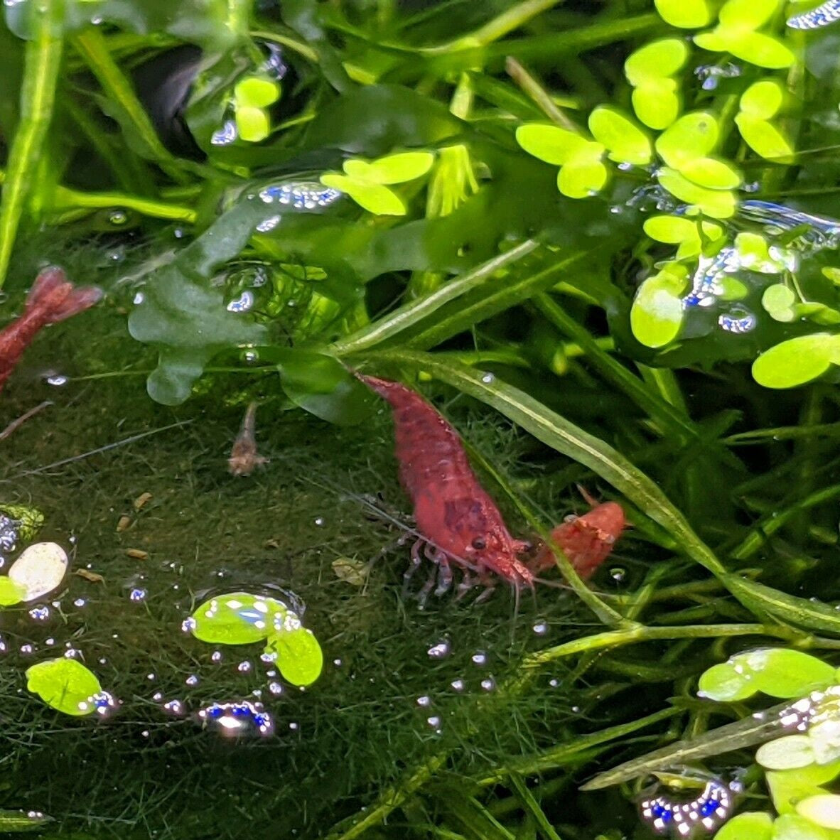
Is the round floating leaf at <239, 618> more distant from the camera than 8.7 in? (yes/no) No.
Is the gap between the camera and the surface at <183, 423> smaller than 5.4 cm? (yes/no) No.
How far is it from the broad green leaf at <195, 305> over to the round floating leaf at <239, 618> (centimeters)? Approximately 2.7 cm.
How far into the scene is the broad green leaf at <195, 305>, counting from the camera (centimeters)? The broad green leaf at <195, 305> sits about 10.5 cm away.
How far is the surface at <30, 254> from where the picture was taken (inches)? Roughly 4.5 in from the viewpoint.
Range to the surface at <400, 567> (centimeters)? Close to 11.2 cm.
